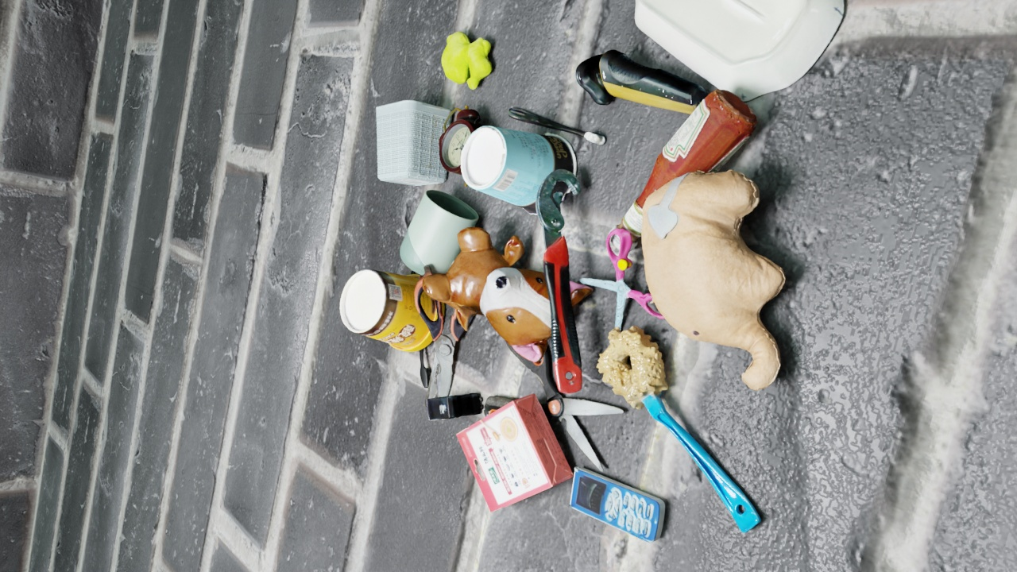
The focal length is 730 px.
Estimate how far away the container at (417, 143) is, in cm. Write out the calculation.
Edges: (412, 100), (412, 185)
Real size across the line of sight ≈ 12.9 cm
Apparent size = 185 − 100 = 85 px
Distance from the camera = focal length × real size / apparent size = 730 × 12.9 / 85 = 110.8 cm
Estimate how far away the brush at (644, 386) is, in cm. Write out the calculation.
Edges: (606, 348), (761, 520)
Real size across the line of sight ≈ 25.1 cm
Apparent size = √((761 − 606)² + (520 − 348)²) = 232 px
Distance from the camera = focal length × real size / apparent size = 730 × 25.1 / 232 = 79.0 cm
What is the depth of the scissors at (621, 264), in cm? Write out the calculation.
Edges: (619, 227), (653, 316)
Real size across the line of sight ≈ 11.0 cm
Apparent size = √((653 − 619)² + (316 − 227)²) = 95 px
Distance from the camera = focal length × real size / apparent size = 730 × 11.0 / 95 = 84.5 cm
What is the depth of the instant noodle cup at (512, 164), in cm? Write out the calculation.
Edges: (460, 169), (577, 169)
Real size across the line of sight ≈ 14.8 cm
Apparent size = 577 − 460 = 117 px
Distance from the camera = focal length × real size / apparent size = 730 × 14.8 / 117 = 92.3 cm
